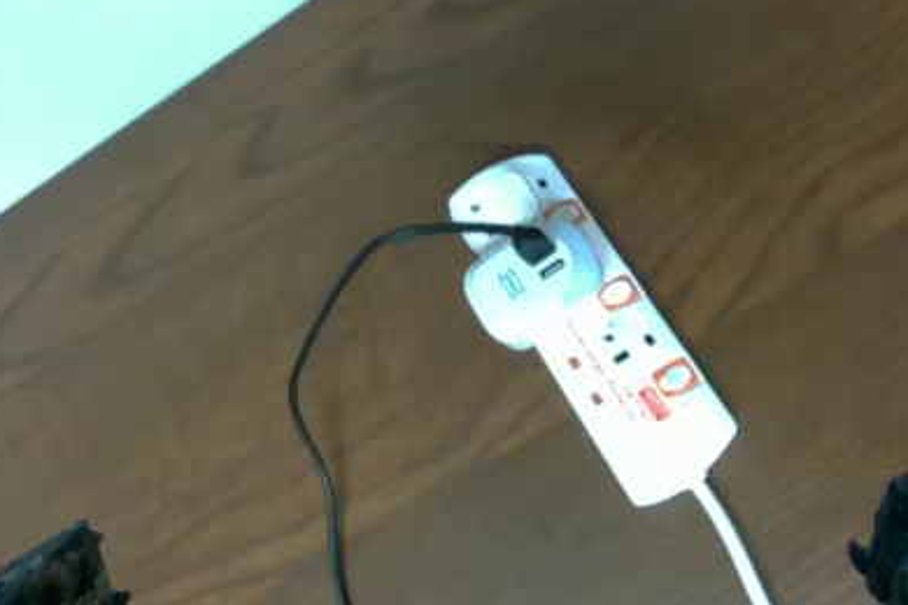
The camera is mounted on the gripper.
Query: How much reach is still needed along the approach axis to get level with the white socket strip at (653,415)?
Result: Approx. 0.253 meters.
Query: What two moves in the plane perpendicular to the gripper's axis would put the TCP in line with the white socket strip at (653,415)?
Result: You'd move 0.095 meters to the right and 0.143 meters down.
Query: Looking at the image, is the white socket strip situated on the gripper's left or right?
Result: Right, no doubt.
